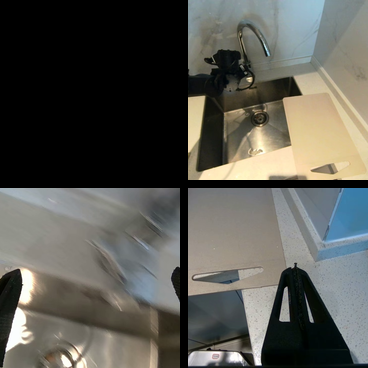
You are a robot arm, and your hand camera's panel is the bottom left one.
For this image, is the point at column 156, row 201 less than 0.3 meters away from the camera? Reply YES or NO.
YES
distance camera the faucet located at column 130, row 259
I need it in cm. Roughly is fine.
Maybe 32 centimeters.
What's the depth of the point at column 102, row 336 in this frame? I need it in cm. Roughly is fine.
Maybe 47 centimeters.
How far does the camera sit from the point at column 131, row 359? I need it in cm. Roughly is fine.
About 47 centimeters.
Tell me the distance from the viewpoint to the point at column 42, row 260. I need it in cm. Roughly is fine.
Its depth is about 26 centimeters.
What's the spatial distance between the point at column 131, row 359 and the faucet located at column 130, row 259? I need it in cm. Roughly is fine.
Estimated: 27 centimeters.
